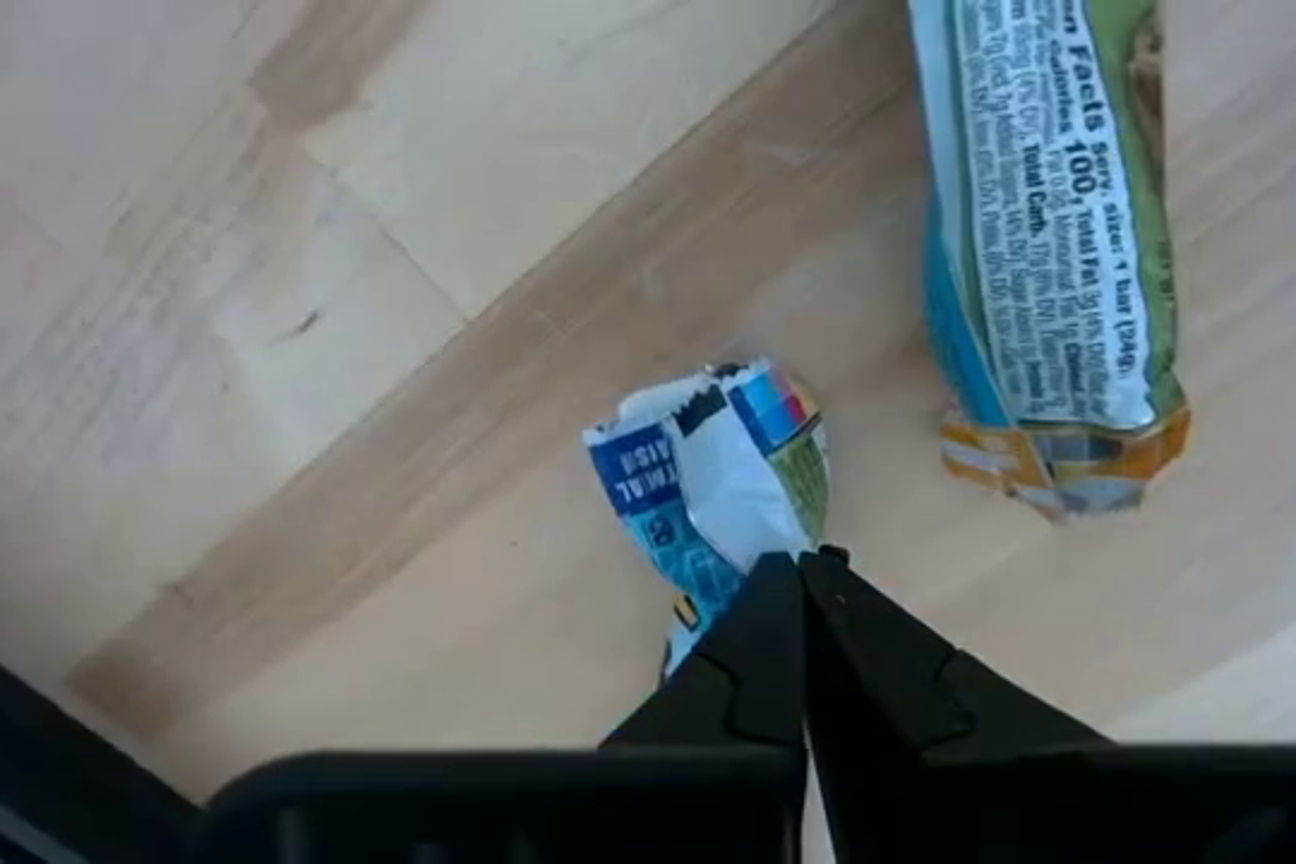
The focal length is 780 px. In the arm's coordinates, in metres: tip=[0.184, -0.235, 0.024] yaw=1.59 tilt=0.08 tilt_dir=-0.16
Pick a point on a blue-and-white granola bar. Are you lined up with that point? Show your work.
Blue-and-white granola bar: pixel (711, 481)
Where the gripper would land: (783, 531)
Gap right in the image: about -0.011 m
Gap up in the image: about 0.007 m
Image right, in the arm's axes = (cos(yaw), sin(yaw)) = (cos(1.59), sin(1.59)) = (-0.019, 1.000)
Image up, in the arm's axes = (-sin(yaw), cos(yaw)) = (-1.000, -0.019)
Move = gap right * image right + gap up * image up = -0.011 * (-0.019, 1.000) + 0.007 * (-1.000, -0.019) = (-0.007, -0.011) m
Goal = tip + move = (0.184, -0.235) + (-0.007, -0.011) = (0.177, -0.246) m
Length of the move = sqrt((-0.007)^2 + (-0.011)^2) = 0.013 m
Lined up (within 0.02 m)? 0.013 < 0.02, so yes
